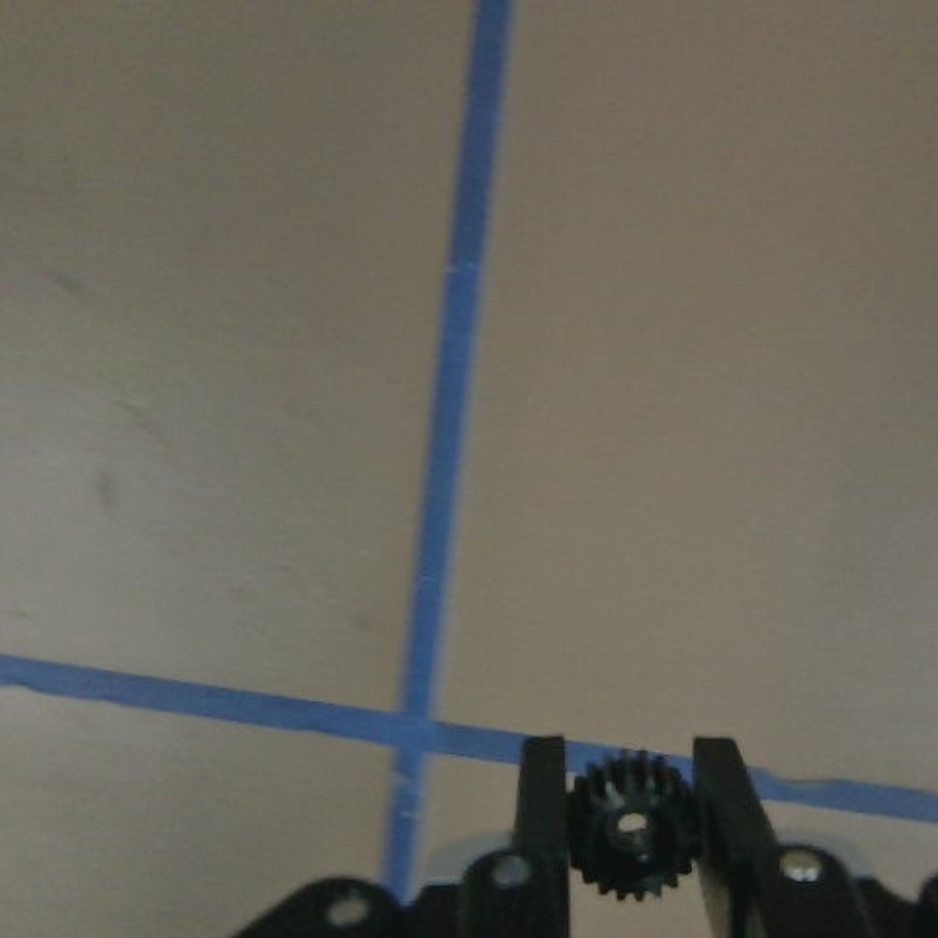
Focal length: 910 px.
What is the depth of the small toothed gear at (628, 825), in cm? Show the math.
Physical size: about 1.8 cm
Edge pixels: (569, 825), (696, 825)
Size in pixels = 696 - 569 = 127 px
Distance = focal length * physical size / size in pixels = 910 * 1.8 / 127 = 12.9 cm
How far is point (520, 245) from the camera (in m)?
0.252
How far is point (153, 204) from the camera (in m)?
0.249
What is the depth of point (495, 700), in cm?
27.0
